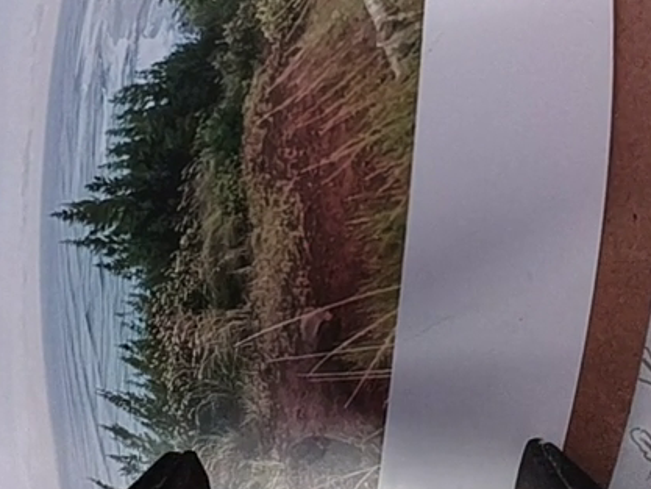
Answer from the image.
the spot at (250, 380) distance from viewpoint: 125 millimeters
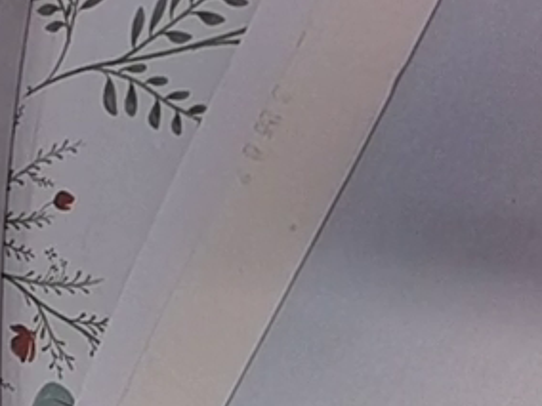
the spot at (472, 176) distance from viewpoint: 133 millimeters
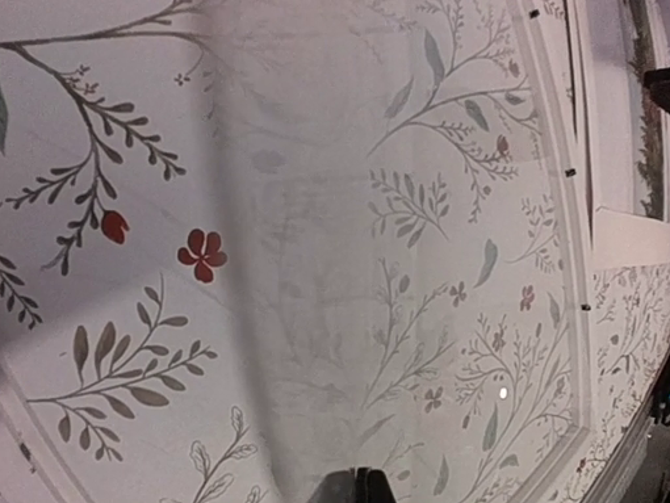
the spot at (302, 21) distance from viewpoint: 159 millimeters
